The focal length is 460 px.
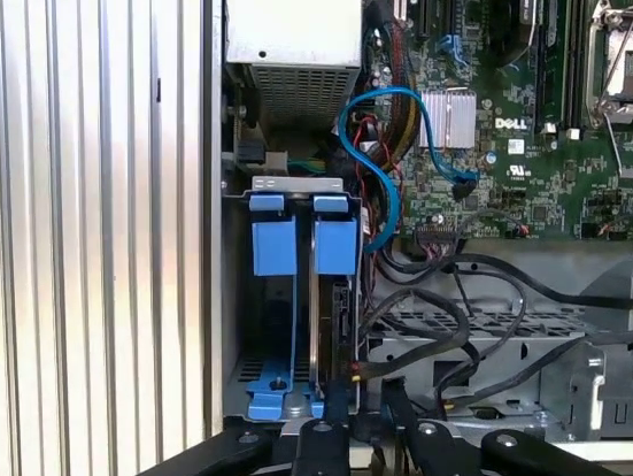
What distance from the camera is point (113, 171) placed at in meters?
0.36

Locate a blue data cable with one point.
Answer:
(388, 187)

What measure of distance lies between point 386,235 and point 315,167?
0.07 meters

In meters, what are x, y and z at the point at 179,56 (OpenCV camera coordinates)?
(-0.108, -0.143, 0.367)

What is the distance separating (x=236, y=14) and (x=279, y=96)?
5.9cm

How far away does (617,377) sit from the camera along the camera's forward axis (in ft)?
0.96

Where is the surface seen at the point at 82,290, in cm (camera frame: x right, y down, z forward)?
(-18.7, 4.2, 36.3)

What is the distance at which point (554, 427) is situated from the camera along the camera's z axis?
258mm

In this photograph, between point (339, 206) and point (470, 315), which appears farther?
point (470, 315)

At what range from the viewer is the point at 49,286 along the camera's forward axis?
14.20 inches

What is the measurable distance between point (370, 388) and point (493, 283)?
7.68 inches

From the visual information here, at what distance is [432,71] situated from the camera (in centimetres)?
35.7

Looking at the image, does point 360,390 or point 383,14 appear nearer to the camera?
point 360,390

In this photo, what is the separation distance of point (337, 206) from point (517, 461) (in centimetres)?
14.8

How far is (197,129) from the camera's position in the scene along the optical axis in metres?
0.37

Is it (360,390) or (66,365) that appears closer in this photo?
(360,390)

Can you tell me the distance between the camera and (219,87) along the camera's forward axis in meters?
0.21

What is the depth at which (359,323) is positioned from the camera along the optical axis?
9.76 inches
